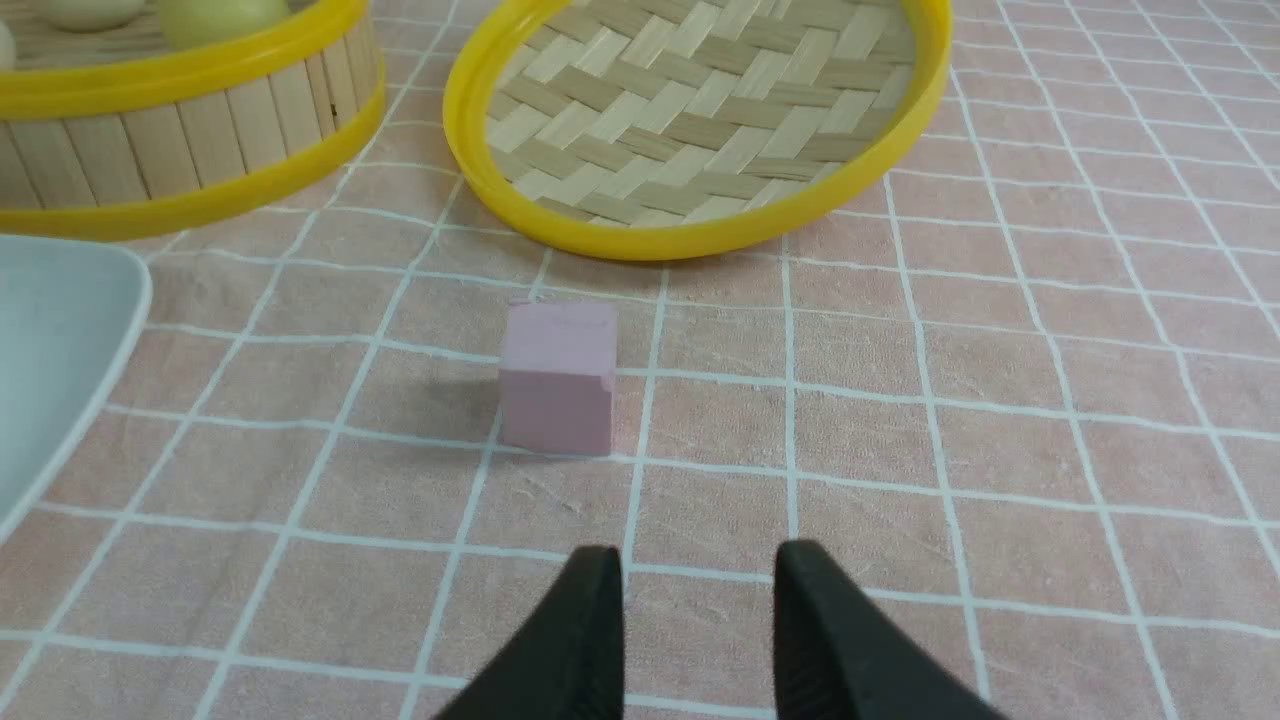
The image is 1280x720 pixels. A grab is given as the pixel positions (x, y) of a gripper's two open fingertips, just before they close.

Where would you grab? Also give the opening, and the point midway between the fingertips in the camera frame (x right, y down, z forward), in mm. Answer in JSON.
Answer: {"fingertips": [[476, 395], [648, 405]], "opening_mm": 56, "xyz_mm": [-32, 8, 297]}

